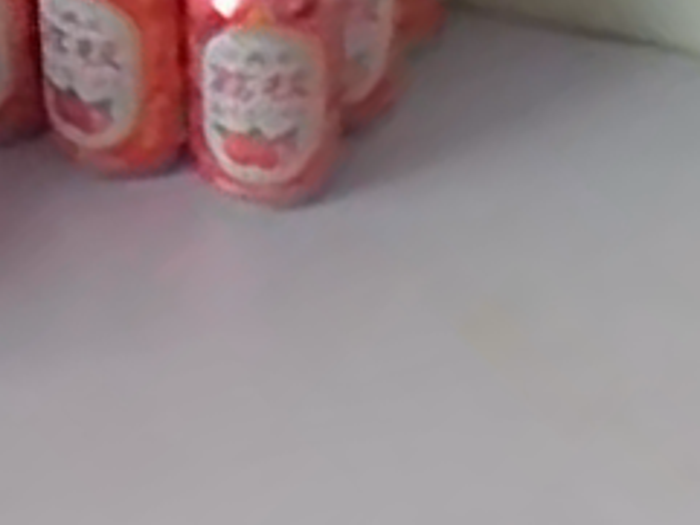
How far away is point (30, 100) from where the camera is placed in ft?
2.845

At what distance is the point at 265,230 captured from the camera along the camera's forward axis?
2.813ft

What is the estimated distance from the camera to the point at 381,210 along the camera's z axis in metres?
0.878

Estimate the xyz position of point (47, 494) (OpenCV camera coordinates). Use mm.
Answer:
(-125, 96, 846)

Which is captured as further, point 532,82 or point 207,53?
point 532,82

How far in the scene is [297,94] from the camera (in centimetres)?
82.3

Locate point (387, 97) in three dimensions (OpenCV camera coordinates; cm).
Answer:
(1.7, -7.4, 91.5)

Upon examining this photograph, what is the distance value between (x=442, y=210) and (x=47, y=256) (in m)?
0.171

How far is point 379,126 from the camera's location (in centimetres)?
90.5

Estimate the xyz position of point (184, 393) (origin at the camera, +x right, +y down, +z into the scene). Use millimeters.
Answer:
(-68, 54, 847)

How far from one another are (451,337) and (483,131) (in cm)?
9.4

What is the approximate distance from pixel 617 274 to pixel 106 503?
23.8cm

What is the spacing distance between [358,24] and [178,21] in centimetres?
7.6

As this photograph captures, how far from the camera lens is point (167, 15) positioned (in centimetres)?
82.9

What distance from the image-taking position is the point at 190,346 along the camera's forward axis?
0.845 m

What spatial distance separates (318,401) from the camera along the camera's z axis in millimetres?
863

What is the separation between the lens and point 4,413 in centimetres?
82.7

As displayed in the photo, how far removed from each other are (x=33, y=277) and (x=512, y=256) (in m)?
0.204

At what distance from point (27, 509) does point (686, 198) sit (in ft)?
1.015
